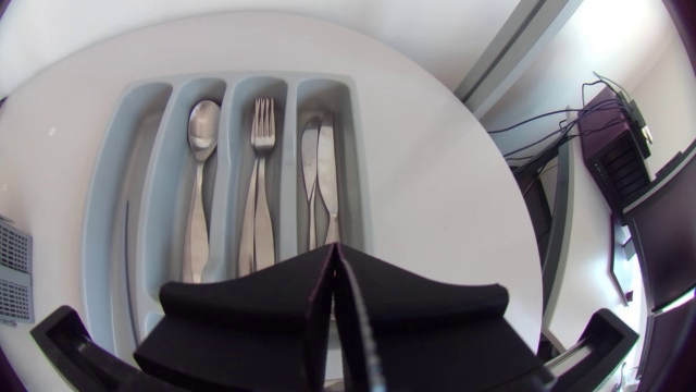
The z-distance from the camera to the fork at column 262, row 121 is 25.8 centimetres.
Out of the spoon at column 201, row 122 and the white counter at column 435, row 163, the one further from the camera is the white counter.
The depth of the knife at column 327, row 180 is 25.6 centimetres.
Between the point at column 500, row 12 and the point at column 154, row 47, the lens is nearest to the point at column 154, row 47.
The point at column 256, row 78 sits 23.4 centimetres from the camera.
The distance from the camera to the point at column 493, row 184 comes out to 31.3 centimetres.
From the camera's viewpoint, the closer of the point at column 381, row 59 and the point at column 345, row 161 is the point at column 345, row 161.
